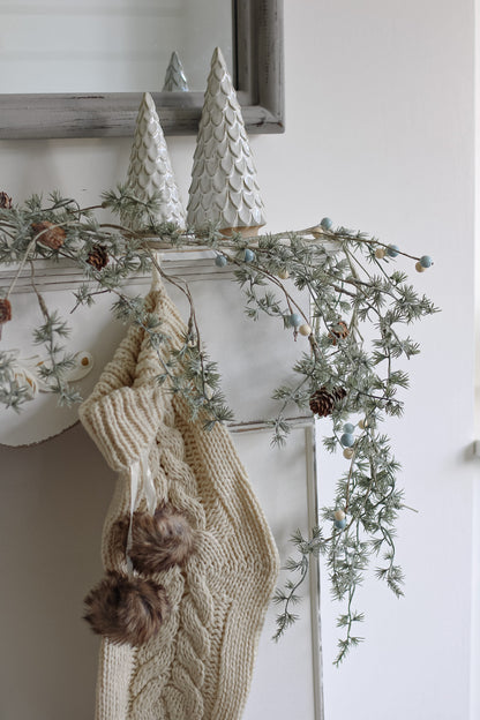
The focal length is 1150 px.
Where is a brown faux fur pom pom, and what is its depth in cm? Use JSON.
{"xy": [127, 608], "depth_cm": 101.2}
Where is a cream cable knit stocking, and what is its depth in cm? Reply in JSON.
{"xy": [208, 575], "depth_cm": 110.8}
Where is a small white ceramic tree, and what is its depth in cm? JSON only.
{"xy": [224, 160], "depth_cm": 116.8}
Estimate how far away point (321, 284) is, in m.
1.117
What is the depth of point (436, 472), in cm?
147.1
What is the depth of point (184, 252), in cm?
109.4
